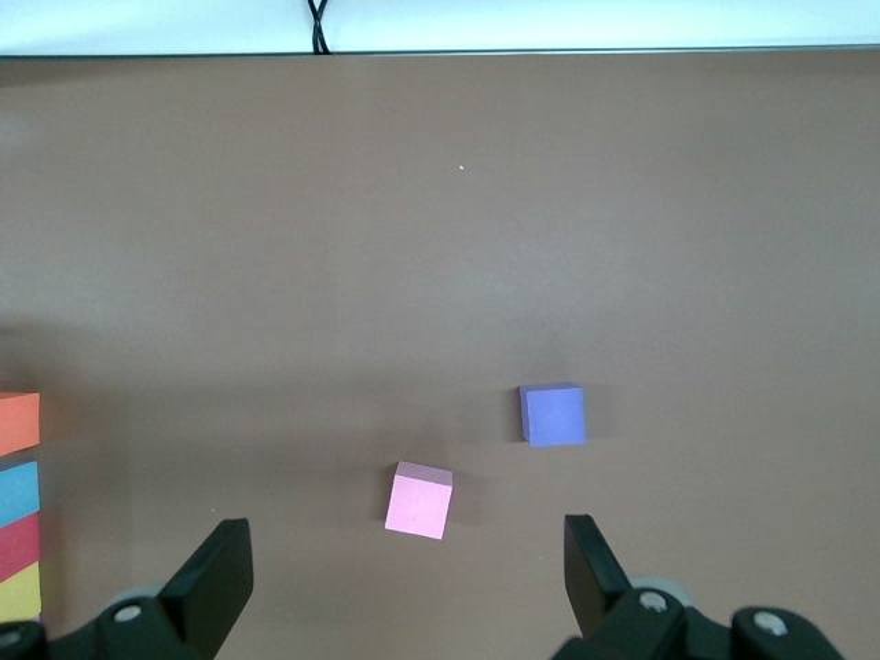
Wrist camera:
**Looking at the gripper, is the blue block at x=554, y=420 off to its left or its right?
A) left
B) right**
B

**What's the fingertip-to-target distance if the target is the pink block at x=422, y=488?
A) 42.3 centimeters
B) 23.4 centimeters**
A

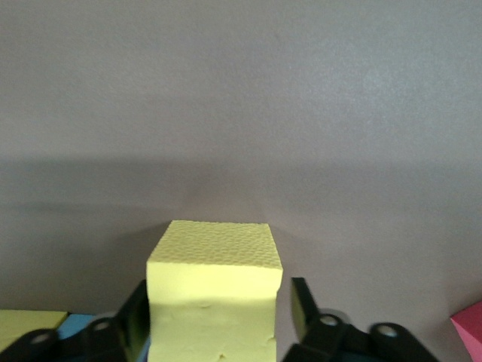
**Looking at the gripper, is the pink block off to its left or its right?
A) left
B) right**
B

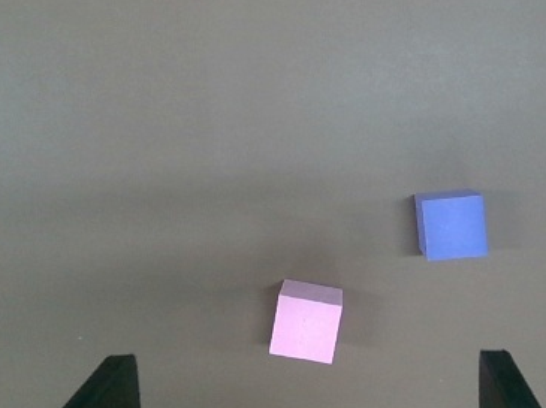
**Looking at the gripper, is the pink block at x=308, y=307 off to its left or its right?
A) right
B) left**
B

